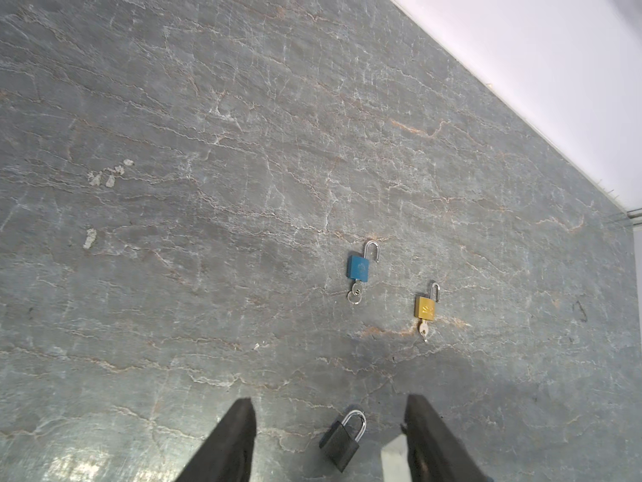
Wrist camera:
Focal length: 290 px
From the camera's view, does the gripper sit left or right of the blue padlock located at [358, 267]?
left
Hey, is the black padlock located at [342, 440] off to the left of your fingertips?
no
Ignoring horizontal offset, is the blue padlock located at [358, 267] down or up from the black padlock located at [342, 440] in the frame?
up
